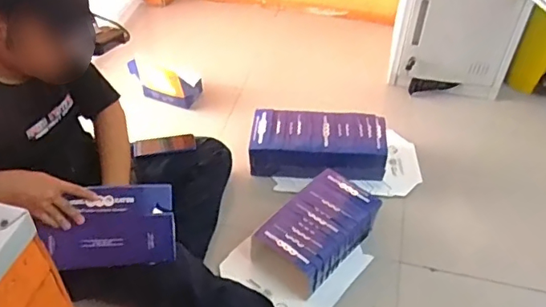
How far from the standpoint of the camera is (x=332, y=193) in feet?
4.45

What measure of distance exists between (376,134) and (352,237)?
0.39 metres

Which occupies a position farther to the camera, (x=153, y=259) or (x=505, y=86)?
(x=505, y=86)

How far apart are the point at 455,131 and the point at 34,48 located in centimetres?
157.3

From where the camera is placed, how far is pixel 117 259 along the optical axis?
3.499 ft

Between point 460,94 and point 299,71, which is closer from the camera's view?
point 460,94

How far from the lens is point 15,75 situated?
1.04 meters

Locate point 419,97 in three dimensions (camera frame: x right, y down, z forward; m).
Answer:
(0.561, -0.214, 1.972)

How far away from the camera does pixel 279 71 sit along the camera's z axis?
2.46 meters

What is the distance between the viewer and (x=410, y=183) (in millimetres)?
1554

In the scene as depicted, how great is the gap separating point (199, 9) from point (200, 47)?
0.554ft

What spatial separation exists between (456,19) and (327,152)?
0.70m

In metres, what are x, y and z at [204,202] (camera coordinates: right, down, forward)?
(-0.187, 0.134, 1.399)

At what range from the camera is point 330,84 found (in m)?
2.42

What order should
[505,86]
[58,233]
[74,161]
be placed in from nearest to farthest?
[58,233], [74,161], [505,86]

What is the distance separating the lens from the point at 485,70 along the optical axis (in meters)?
1.83

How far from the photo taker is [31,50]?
101.5 centimetres

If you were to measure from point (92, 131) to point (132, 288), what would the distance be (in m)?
0.40

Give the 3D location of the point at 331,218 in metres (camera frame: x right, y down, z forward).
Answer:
(0.146, 0.164, 1.288)

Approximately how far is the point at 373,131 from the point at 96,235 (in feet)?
2.78

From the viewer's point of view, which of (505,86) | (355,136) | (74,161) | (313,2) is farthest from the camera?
(313,2)

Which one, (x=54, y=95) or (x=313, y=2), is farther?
(x=313, y=2)

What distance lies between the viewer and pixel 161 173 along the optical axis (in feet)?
4.54
